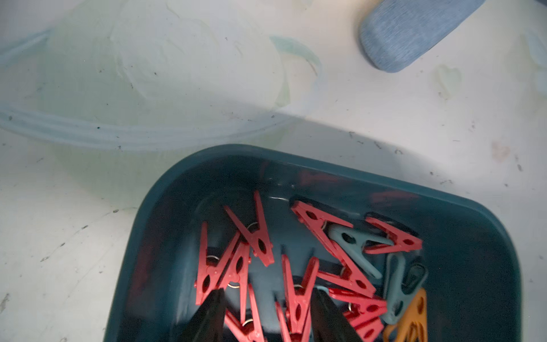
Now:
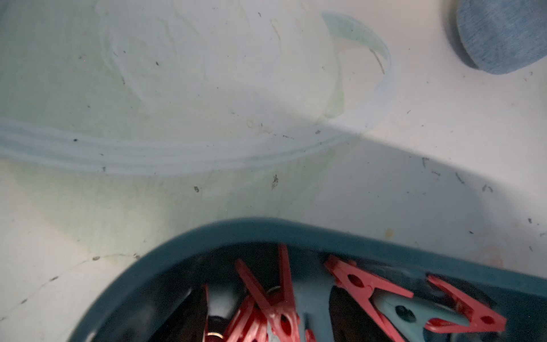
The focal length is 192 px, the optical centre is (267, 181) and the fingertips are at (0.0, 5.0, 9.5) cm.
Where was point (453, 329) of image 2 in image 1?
[384, 250]
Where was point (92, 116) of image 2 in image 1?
[109, 111]
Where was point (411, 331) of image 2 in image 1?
[353, 250]
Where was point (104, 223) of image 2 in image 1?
[121, 185]
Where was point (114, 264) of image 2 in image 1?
[129, 215]
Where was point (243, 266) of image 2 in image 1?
[229, 209]
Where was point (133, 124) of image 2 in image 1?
[139, 115]
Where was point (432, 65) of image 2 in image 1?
[350, 68]
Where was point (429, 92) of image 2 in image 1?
[349, 86]
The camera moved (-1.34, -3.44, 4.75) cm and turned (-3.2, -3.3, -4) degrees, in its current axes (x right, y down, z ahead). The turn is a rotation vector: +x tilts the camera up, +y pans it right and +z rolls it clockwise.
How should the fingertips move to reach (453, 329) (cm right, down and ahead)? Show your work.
Match in image 1: (384, 250)
Lens distortion: small
With the camera's turn undone = (384, 250) rotated by (3.2, 3.3, 4) degrees = (392, 249)
Parallax in y = 249 - 329 = -80 px
Pixels from centre = 249 - 181 = 68 px
Depth = (focal length * move down - pixels from centre * move ahead) / parallax = (192 * (-3.44) - 68 * 4.75) / (-80) = (-660.48 - 323) / (-80) = -983.48 / (-80) = 12.3 cm
Right of the camera: about 12.0 cm
Down from the camera: about 8.9 cm
Offset = (right, down, depth) - fingertips = (12.0, 8.9, 12.3) - (0.0, 5.0, 9.5) = (12.0, 3.9, 2.8) cm
Between the fingers? no
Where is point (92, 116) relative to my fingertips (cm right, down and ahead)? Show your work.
Match in image 1: (109, 111)
Lens distortion: small
With the camera's turn undone = (109, 111) rotated by (3.2, 3.3, 4) degrees = (129, 92)
Parallax in x = 129 - 92 = 37 px
Pixels from centre = 129 - 267 = -138 px
Depth = (focal length * move right - pixels from centre * move ahead) / parallax = (192 * (-1.34) - (-138) * 4.75) / 37 = (-257.28 - (-655.5)) / 37 = 398.22 / 37 = 10.8 cm
Right of the camera: about -9.9 cm
Down from the camera: about -3.5 cm
Offset = (right, down, depth) - fingertips = (-9.9, -3.5, 10.8) - (0.0, 5.0, 9.5) = (-9.9, -8.5, 1.3) cm
Between the fingers? no
